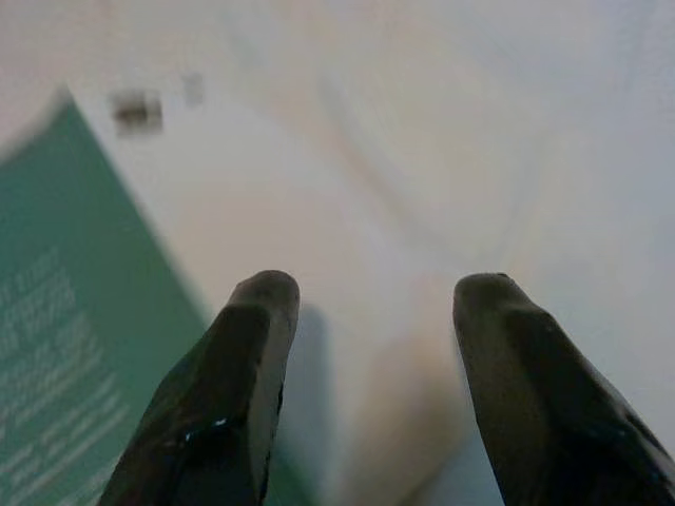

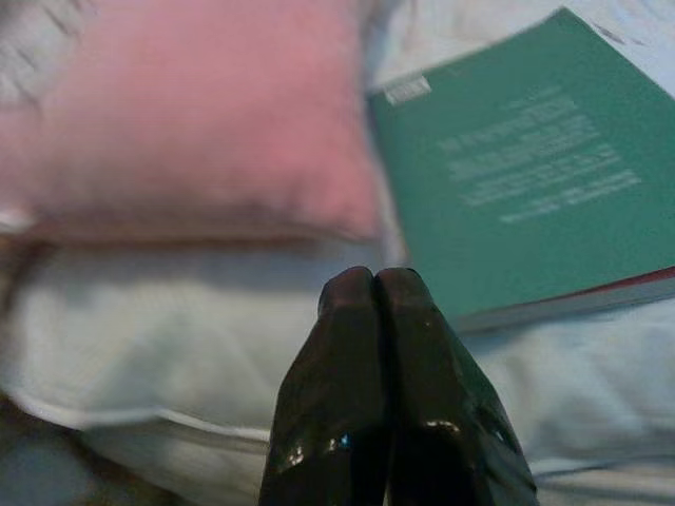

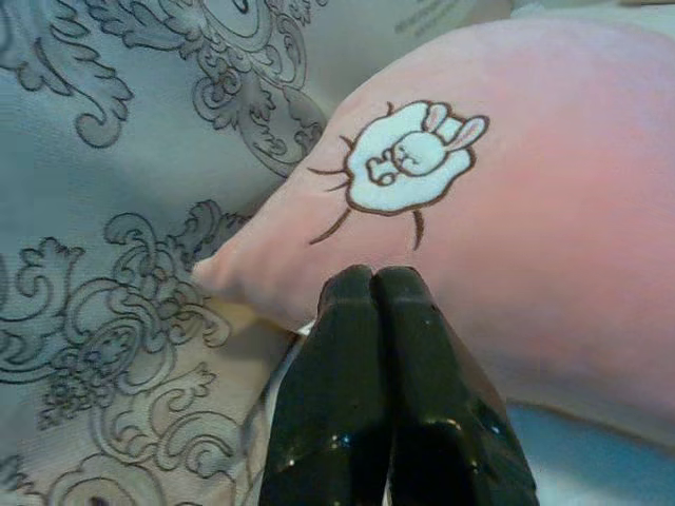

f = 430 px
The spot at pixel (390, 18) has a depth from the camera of 52.1 centimetres.
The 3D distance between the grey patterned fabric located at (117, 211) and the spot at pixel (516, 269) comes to 21.4 centimetres.
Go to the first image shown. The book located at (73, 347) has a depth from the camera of 14.7 centimetres.
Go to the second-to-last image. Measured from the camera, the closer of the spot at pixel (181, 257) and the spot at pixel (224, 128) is the spot at pixel (224, 128).
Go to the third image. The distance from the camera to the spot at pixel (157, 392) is 25.6 centimetres.
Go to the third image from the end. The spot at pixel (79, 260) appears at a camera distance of 16.5 centimetres.
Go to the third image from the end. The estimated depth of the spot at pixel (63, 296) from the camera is 15.9 centimetres.
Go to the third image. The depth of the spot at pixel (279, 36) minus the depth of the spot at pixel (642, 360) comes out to 20.0 centimetres.
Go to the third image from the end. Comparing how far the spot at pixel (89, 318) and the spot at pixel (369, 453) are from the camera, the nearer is the spot at pixel (369, 453).
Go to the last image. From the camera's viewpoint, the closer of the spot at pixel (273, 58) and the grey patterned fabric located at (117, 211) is the grey patterned fabric located at (117, 211).
